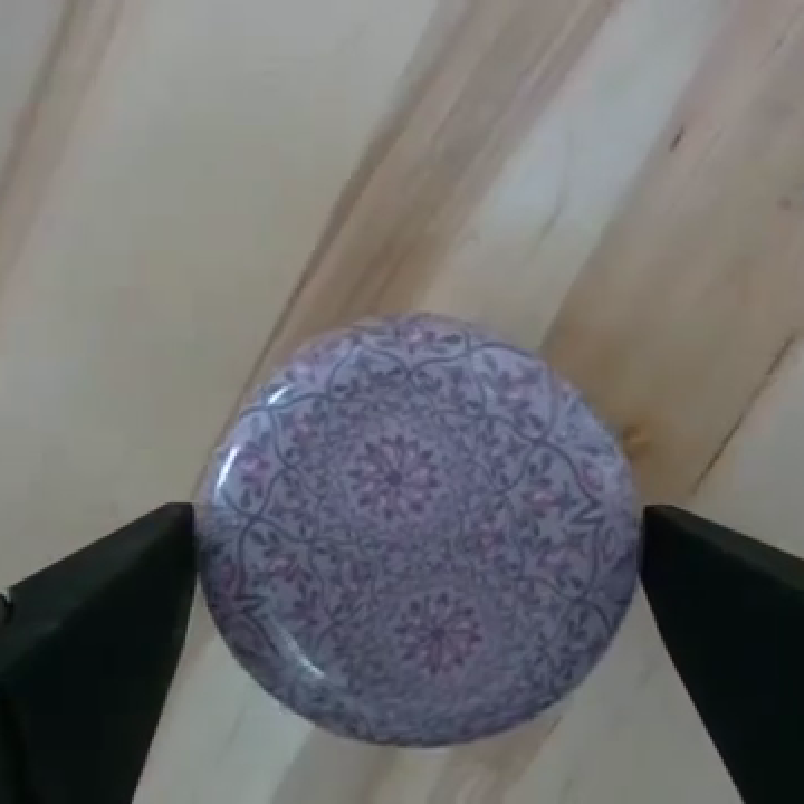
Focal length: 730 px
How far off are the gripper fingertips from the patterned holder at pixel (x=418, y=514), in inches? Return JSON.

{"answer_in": 0.7}

